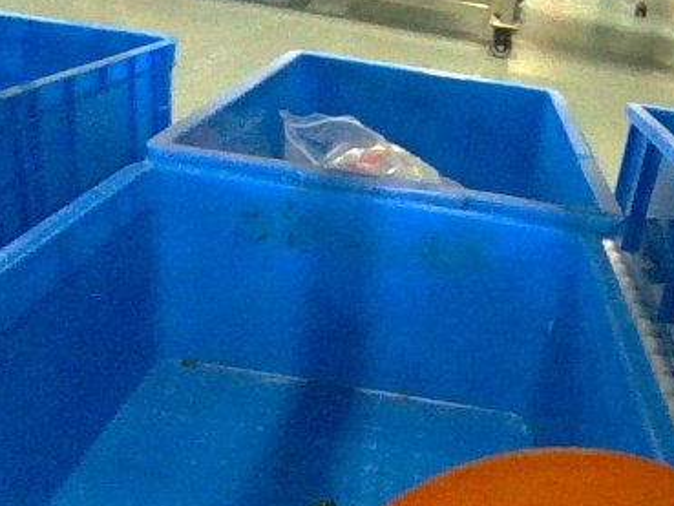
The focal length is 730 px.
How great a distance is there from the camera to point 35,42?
0.99 metres

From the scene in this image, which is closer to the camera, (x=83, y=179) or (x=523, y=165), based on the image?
(x=83, y=179)

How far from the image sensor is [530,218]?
50.4 cm

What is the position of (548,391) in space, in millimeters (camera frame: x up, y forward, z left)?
(-96, 491, -146)

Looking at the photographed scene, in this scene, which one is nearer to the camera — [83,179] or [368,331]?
[368,331]

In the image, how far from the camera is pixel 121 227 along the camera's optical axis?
486mm

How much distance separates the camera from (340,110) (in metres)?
0.96

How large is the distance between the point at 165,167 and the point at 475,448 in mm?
294

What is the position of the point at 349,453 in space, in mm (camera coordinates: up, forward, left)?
(-139, 499, -8)

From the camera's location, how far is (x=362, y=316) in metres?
0.54

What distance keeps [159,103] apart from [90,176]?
7.40 inches

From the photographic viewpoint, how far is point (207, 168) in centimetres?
52.6

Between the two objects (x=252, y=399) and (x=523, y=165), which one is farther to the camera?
(x=523, y=165)

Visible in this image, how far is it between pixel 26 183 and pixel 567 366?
498mm

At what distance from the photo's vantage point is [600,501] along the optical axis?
0.223 ft

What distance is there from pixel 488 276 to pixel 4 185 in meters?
0.41

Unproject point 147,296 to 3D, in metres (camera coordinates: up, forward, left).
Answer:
(-0.033, 0.541, 0.135)

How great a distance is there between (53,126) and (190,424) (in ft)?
1.15

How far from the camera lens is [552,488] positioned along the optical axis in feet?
0.23

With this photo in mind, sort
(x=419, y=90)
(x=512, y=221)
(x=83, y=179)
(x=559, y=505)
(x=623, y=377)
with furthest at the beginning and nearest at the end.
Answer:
(x=419, y=90) → (x=83, y=179) → (x=512, y=221) → (x=623, y=377) → (x=559, y=505)

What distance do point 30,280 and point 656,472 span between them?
1.201 feet

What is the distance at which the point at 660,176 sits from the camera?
0.79 metres

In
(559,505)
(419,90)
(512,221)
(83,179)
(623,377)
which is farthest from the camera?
(419,90)
